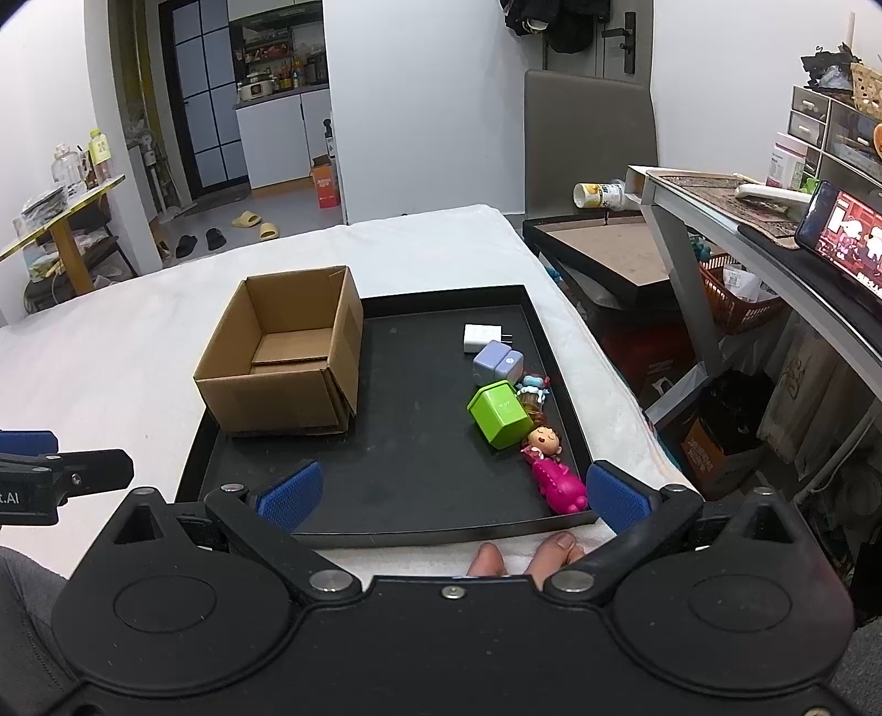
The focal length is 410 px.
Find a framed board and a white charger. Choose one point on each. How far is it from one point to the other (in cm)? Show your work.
Framed board: pixel (607, 247), depth ~ 80.6 cm
White charger: pixel (483, 337), depth ~ 51.7 cm
Difference in the image plane ~ 35.9 cm
Depth difference = 80.6 - 51.7 = 28.9 cm
Total distance = sqrt(difference in the image plane**2 + depth difference**2) = sqrt(35.9**2 + 28.9**2) = 46.1 cm
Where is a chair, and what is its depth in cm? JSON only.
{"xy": [587, 131], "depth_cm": 88.9}
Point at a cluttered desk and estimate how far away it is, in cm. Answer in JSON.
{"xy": [771, 243], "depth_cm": 26.9}
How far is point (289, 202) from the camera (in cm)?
245.8
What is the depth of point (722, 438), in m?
0.66
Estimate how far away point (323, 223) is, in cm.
211.4
